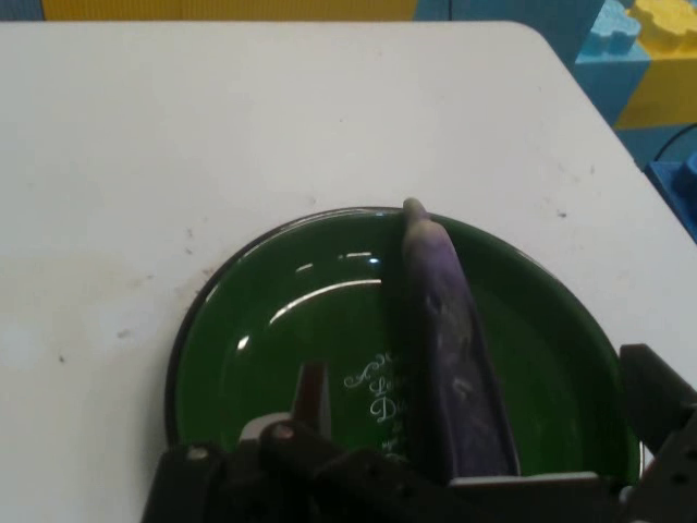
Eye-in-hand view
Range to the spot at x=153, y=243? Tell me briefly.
Measured from the camera, the spot at x=153, y=243 is 37.2 centimeters away.
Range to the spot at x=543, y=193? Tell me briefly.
Measured from the camera, the spot at x=543, y=193 is 46.0 centimeters away.
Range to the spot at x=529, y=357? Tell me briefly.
Measured from the camera, the spot at x=529, y=357 is 35.8 centimeters away.
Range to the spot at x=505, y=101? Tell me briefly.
Measured from the camera, the spot at x=505, y=101 is 52.2 centimeters away.
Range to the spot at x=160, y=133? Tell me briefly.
Measured from the camera, the spot at x=160, y=133 is 42.9 centimeters away.
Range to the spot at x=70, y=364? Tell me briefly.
Measured from the camera, the spot at x=70, y=364 is 31.7 centimeters away.
